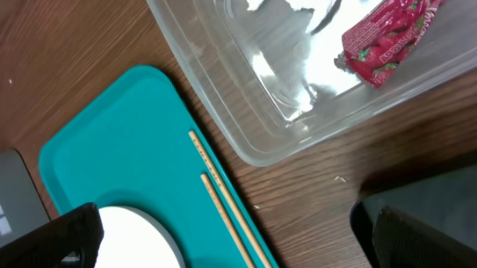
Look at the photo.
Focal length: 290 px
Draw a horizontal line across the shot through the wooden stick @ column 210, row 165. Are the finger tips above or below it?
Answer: In the shot, the finger tips are below the wooden stick @ column 210, row 165.
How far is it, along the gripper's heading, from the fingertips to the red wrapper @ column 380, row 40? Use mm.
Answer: Around 149 mm forward.
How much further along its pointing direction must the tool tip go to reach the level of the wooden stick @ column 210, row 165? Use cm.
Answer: Estimated 20.4 cm.
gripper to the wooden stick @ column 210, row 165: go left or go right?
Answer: Left, that's it.
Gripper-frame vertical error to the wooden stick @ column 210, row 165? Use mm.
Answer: Go 120 mm down.
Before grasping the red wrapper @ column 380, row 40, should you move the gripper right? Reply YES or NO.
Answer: YES
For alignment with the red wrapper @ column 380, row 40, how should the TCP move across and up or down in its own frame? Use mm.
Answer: It's 109 mm right and 33 mm up in the gripper's frame.
